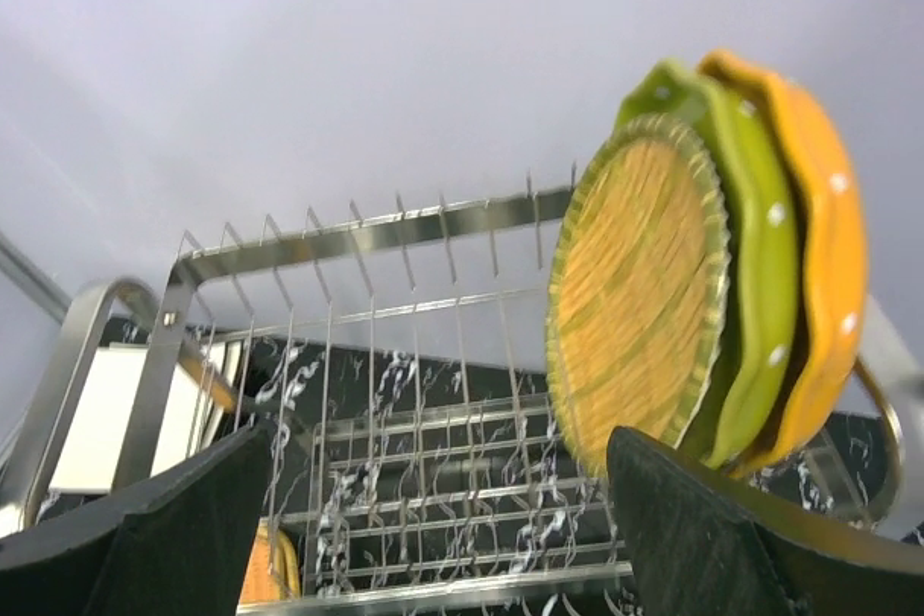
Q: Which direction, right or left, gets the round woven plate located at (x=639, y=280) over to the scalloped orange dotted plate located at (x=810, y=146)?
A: Right
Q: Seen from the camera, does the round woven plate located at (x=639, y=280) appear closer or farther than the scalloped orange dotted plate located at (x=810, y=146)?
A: Farther
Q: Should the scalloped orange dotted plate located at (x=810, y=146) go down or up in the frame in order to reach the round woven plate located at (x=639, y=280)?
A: Down
